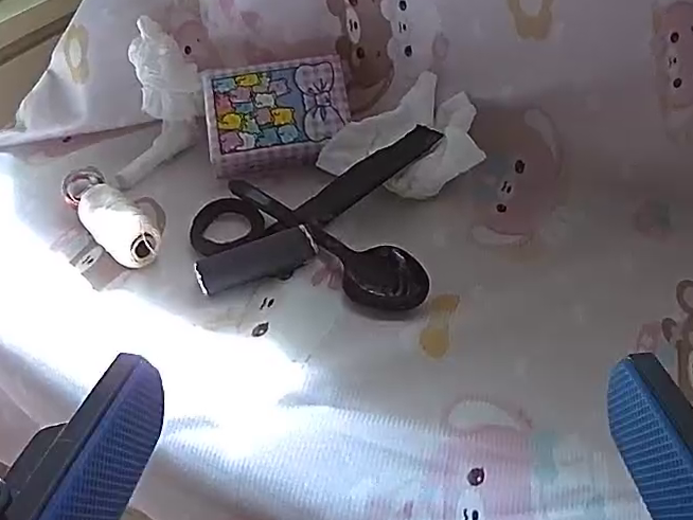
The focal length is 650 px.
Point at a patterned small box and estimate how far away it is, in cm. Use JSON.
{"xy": [279, 112], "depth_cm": 33.2}
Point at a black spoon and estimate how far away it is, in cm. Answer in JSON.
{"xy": [378, 280], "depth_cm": 26.2}
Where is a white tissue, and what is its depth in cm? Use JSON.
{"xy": [455, 155], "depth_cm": 30.9}
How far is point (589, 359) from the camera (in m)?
0.24
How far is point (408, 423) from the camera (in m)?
0.21
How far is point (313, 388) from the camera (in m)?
0.23
